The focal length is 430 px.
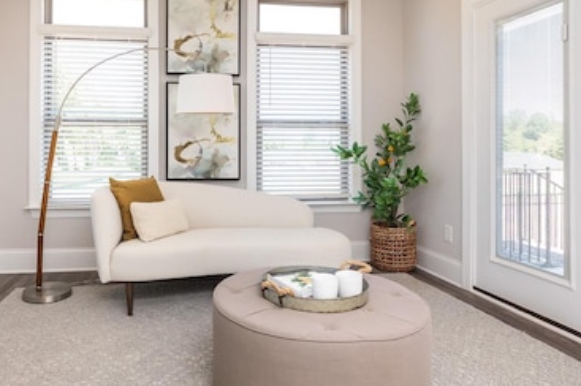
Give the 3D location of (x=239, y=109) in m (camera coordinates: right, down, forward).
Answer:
(-0.46, -0.74, 3.75)

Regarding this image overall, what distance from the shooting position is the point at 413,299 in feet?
5.92

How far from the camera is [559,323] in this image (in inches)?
110

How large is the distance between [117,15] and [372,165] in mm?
2587

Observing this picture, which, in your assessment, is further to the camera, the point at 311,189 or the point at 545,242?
the point at 311,189

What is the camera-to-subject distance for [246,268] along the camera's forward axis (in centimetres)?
280

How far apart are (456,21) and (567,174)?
4.72ft

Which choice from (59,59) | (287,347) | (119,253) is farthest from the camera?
(59,59)

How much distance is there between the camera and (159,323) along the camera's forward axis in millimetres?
2498

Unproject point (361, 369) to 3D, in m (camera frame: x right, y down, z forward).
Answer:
(0.20, 0.53, 1.42)

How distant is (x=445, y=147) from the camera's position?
363cm

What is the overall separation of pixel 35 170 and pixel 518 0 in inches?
145

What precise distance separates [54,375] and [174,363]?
1.74 ft

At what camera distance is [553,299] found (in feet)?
9.27

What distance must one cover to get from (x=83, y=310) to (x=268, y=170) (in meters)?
1.94

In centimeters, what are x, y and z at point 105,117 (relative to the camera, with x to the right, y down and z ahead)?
(-158, -64, 346)

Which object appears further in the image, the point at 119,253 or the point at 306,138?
the point at 306,138

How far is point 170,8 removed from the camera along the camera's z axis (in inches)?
136

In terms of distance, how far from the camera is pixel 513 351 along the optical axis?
2405 millimetres

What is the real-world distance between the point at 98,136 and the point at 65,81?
0.54 metres

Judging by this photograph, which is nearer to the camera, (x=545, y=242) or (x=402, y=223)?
(x=545, y=242)

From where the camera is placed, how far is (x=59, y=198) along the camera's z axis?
3396mm

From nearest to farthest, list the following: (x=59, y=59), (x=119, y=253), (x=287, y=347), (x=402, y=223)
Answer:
1. (x=287, y=347)
2. (x=119, y=253)
3. (x=59, y=59)
4. (x=402, y=223)
